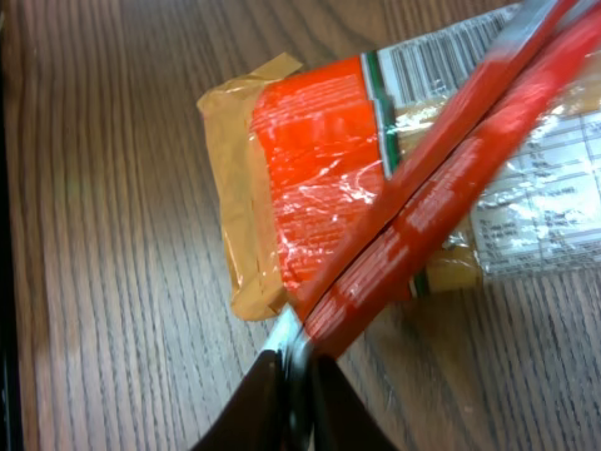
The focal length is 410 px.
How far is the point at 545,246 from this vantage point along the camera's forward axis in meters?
0.110

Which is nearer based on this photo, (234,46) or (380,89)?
(380,89)

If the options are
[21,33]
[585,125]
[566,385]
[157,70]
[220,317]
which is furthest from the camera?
[21,33]

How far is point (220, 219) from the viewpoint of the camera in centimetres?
16.1

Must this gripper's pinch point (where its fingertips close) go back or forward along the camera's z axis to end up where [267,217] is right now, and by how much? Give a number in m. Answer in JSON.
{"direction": "forward", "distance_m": 0.037}

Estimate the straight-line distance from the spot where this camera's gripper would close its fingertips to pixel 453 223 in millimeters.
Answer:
57

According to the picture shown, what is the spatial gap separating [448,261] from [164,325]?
0.122 meters

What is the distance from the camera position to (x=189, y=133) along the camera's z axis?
0.185 metres

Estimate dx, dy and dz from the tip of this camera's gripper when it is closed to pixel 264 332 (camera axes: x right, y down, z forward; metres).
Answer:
(-0.014, 0.008, 0.066)

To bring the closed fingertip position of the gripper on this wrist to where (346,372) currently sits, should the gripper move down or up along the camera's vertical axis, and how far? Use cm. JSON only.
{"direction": "down", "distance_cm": 2.0}

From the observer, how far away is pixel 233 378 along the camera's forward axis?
0.535ft

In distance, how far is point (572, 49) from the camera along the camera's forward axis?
0.348 feet

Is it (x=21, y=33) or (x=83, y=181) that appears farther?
(x=21, y=33)

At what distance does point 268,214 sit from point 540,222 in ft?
0.258

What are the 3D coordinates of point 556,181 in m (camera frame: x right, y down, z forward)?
(0.068, -0.012, 0.108)

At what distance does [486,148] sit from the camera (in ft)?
0.352

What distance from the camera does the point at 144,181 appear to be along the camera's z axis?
18.9cm

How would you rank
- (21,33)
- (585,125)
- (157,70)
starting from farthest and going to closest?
1. (21,33)
2. (157,70)
3. (585,125)

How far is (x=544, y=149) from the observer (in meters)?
0.108

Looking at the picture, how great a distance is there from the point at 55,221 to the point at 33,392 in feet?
0.274

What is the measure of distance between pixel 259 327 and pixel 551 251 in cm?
10.5

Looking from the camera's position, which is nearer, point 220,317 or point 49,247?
point 220,317

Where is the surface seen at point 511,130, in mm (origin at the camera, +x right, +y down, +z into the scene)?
(56, -25, 107)

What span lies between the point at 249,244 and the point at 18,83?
0.613 feet

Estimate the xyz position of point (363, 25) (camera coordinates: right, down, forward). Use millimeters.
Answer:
(26, -82, 165)

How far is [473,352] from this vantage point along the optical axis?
0.137 metres

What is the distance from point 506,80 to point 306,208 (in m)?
0.067
